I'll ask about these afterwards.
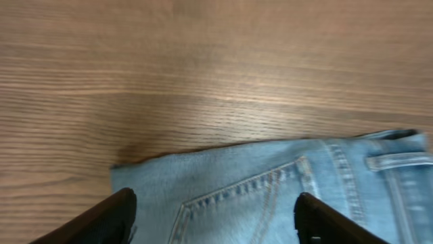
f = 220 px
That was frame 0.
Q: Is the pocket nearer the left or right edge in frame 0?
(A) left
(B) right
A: B
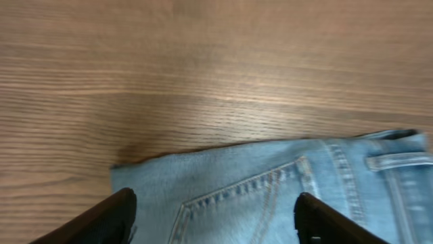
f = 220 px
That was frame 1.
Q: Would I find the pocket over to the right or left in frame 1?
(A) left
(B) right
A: B
